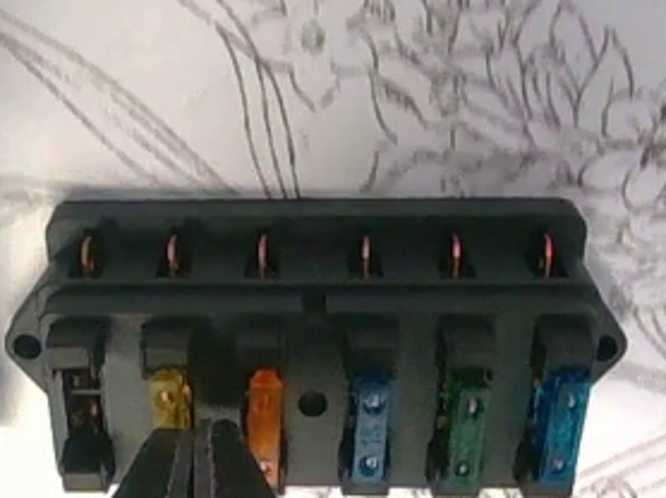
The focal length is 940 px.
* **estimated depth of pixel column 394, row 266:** 16.3 centimeters.
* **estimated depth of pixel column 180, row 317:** 15.1 centimeters.
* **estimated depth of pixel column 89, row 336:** 14.8 centimeters.
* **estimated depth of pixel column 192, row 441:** 12.7 centimeters.
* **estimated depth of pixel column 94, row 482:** 15.8 centimeters.
